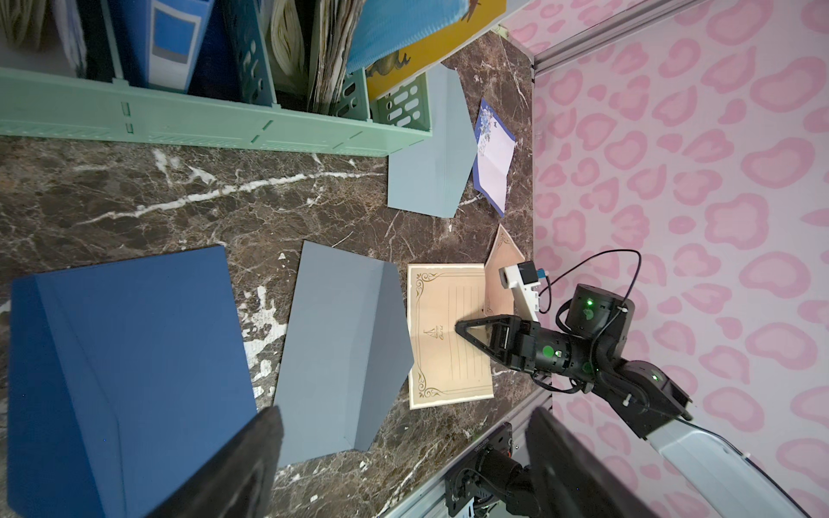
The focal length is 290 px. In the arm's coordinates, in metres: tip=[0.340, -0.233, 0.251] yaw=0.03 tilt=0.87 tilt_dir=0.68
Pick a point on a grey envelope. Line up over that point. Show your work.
Grey envelope: at (346, 357)
Going straight down, the gripper lands at: (227, 320)
Gap right in the image ≈ 0.124 m
Gap up in the image ≈ -0.057 m
Image right, in the arm's axes = (cos(yaw), sin(yaw)) = (cos(0.03), sin(0.03)) = (1.000, 0.030)
Image up, in the arm's axes = (-sin(yaw), cos(yaw)) = (-0.030, 1.000)
Move = gap right × image right + gap up × image up = 0.124 × (1.000, 0.030) + (-0.057) × (-0.030, 1.000) = (0.126, -0.053) m
Target = tip + move = (0.340, -0.233) + (0.126, -0.053) = (0.466, -0.286) m
Distance to move = √(0.126² + (-0.053)²) = 0.137 m
Lined up before the move (within 0.02 m)? 0.137 ≥ 0.02, so no
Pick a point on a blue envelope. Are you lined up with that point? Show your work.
Blue envelope: at (131, 391)
Going straight down, the gripper lands at: (227, 320)
Gap right in the image ≈ -0.064 m
Gap up in the image ≈ -0.043 m
Image right, in the arm's axes = (cos(yaw), sin(yaw)) = (cos(0.03), sin(0.03)) = (1.000, 0.030)
Image up, in the arm's axes = (-sin(yaw), cos(yaw)) = (-0.030, 1.000)
Move = gap right × image right + gap up × image up = -0.064 × (1.000, 0.030) + (-0.043) × (-0.030, 1.000) = (-0.063, -0.045) m
Target = tip + move = (0.340, -0.233) + (-0.063, -0.045) = (0.277, -0.278) m
Distance to move = √((-0.063)² + (-0.045)²) = 0.077 m
Lined up (within 0.02 m)? 0.077 ≥ 0.02, so no
